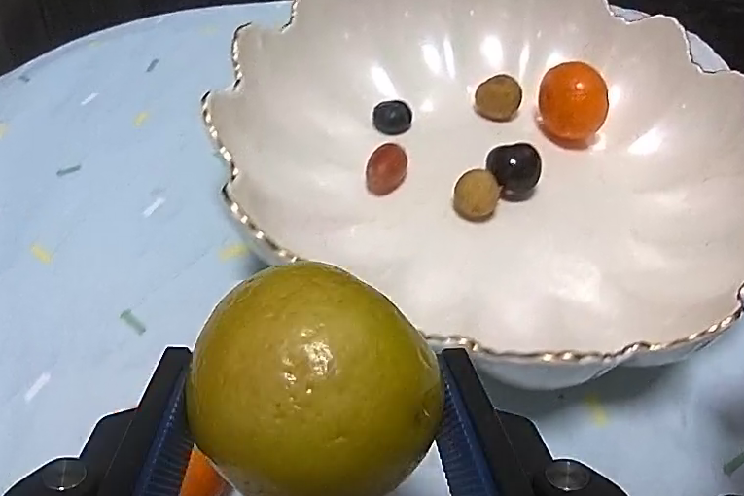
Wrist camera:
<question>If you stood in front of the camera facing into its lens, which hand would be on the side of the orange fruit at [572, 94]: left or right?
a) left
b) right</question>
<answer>a)</answer>
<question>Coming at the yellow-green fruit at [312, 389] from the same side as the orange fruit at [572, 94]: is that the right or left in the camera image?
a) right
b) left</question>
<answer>a)</answer>
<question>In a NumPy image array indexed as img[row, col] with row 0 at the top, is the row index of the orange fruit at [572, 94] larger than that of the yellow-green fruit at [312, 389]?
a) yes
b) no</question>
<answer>b)</answer>
